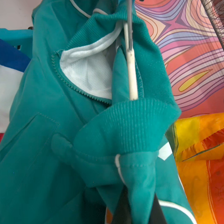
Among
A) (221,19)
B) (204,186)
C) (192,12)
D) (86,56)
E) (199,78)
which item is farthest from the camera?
(199,78)

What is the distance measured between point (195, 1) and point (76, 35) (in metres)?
0.516

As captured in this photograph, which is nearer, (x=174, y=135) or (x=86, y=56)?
(x=86, y=56)

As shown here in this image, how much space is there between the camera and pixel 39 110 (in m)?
0.145

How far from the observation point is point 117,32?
0.456 feet

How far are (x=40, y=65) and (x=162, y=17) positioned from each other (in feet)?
1.715

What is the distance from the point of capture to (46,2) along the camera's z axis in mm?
195

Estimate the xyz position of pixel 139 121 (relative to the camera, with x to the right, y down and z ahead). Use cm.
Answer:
(1.6, 0.5, 7.9)

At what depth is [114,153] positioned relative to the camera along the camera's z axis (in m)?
0.084

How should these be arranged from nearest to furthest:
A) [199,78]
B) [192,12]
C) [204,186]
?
[204,186]
[192,12]
[199,78]

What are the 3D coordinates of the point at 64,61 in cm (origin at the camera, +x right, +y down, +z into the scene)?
(-4.9, -5.0, 15.9)

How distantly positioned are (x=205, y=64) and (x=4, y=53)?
0.603m

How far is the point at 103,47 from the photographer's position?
0.149 m

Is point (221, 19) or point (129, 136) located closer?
point (129, 136)

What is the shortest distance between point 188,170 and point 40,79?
0.257 m

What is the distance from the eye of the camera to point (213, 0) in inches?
15.94

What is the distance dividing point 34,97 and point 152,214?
5.35 inches

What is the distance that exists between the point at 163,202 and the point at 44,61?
16.5 cm

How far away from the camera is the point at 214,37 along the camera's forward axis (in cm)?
46.1

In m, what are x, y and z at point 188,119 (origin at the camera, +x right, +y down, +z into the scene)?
(0.184, 0.017, 0.315)

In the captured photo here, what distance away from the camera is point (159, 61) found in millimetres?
137

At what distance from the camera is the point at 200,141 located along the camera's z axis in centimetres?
29.2

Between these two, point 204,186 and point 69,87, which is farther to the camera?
point 204,186
